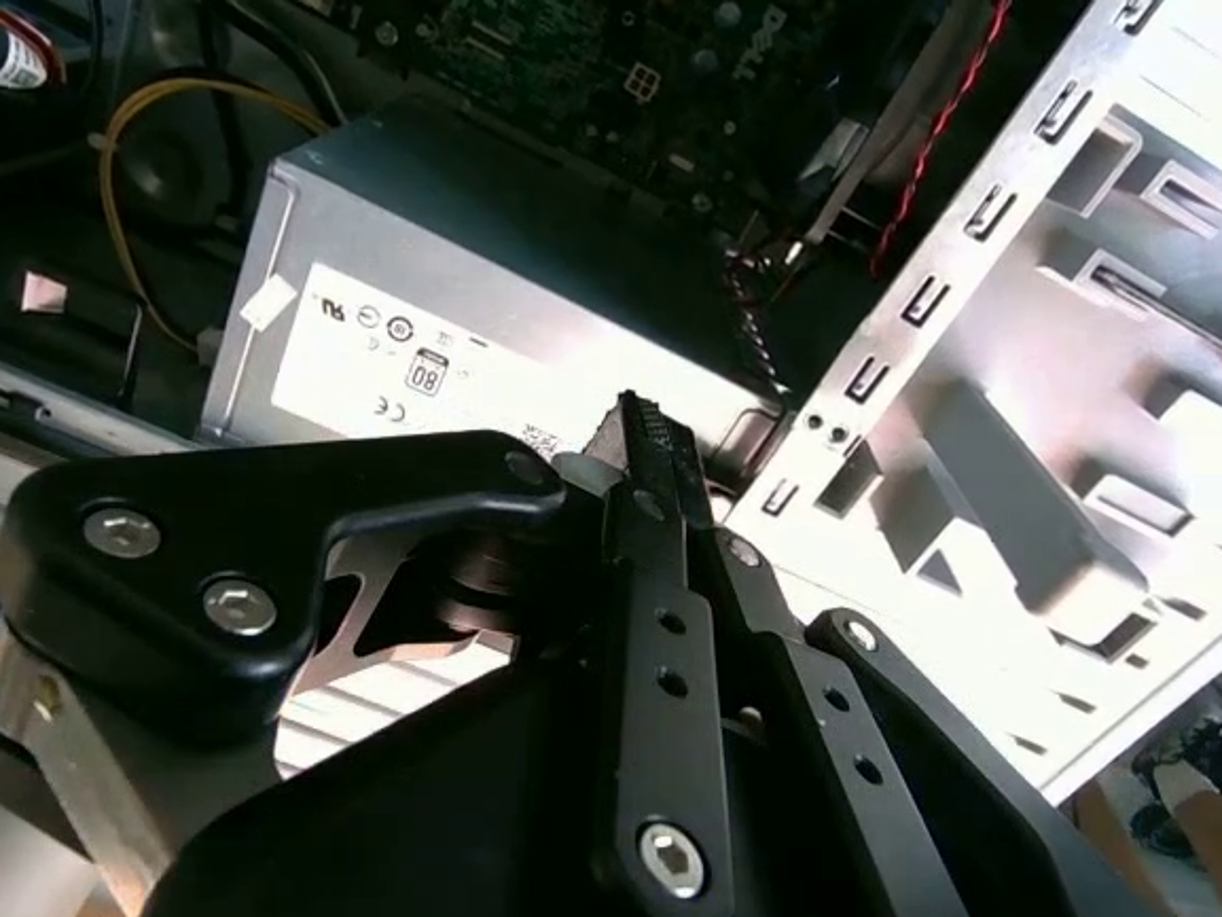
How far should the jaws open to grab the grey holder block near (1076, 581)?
Approx. 1.2 in

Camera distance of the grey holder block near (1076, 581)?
Approx. 10.2 in

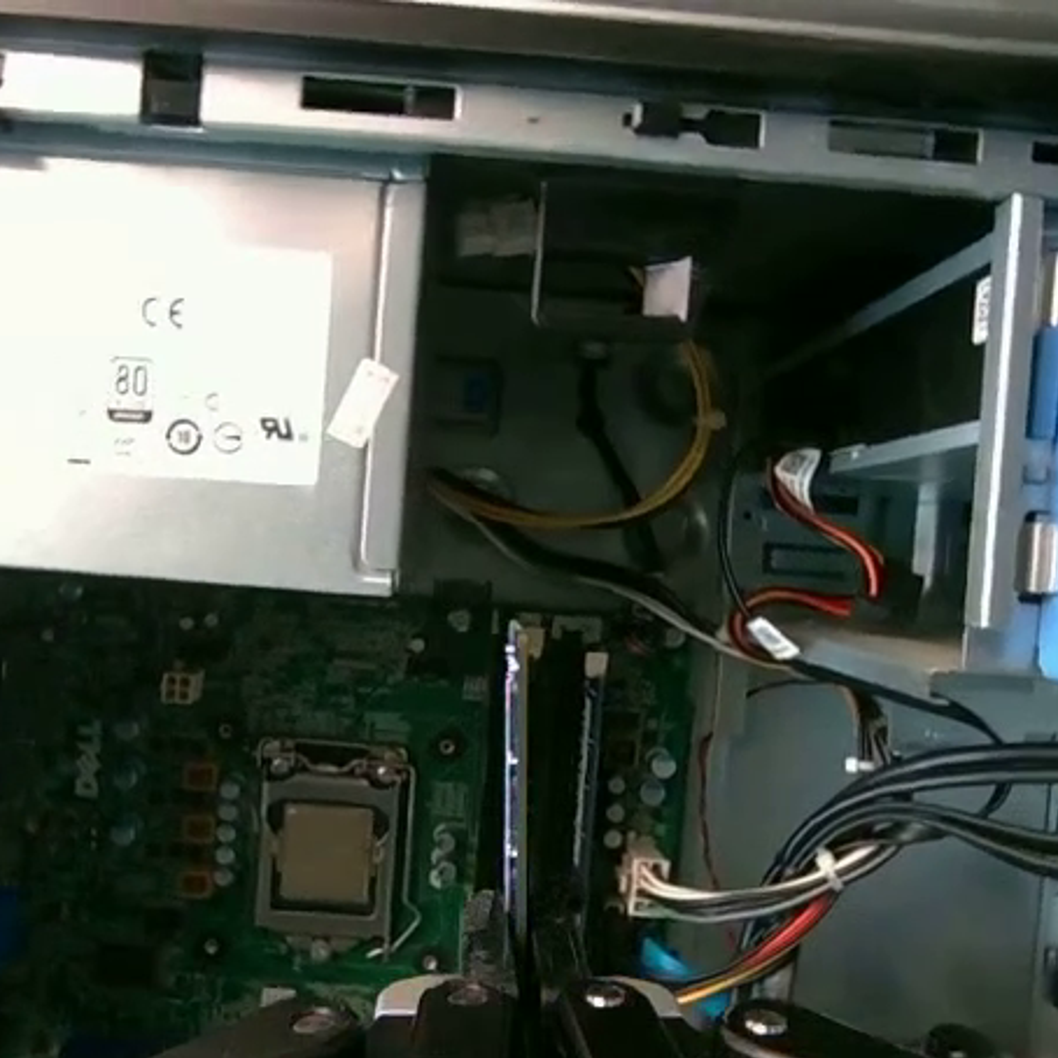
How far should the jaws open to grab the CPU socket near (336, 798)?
Approx. 1.9 in

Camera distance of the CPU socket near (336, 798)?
Approx. 12.2 in

